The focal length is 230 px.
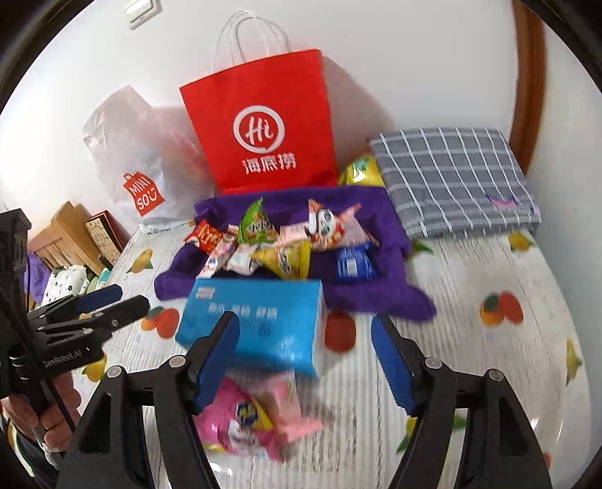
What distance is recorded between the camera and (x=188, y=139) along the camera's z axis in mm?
422

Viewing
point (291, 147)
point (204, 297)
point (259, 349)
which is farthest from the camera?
point (291, 147)

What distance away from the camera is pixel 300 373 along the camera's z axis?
209mm

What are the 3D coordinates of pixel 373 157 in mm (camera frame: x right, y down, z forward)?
(134, -164, 398)

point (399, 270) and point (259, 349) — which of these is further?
point (399, 270)

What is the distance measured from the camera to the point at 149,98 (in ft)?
1.204

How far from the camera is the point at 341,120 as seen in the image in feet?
1.368

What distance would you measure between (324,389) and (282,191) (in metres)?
0.327

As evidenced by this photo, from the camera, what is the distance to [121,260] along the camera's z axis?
0.430m

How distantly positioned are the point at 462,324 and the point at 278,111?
38.8cm

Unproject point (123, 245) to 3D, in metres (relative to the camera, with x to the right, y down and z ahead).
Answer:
(-0.693, -0.005, 0.713)

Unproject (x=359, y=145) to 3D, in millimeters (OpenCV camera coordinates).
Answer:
(123, -209, 449)

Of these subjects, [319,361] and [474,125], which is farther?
[474,125]

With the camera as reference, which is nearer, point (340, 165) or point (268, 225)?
point (268, 225)

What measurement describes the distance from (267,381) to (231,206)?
33.4cm

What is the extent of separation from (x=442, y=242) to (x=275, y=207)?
11.52 inches

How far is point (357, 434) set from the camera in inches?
6.44

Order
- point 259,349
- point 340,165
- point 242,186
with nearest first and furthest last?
point 259,349, point 242,186, point 340,165

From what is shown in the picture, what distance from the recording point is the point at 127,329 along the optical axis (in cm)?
29.3

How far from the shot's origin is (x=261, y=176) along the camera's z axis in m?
0.406

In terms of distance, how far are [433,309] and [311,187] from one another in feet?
0.918

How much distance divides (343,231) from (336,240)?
17mm

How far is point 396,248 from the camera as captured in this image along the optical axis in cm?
27.7
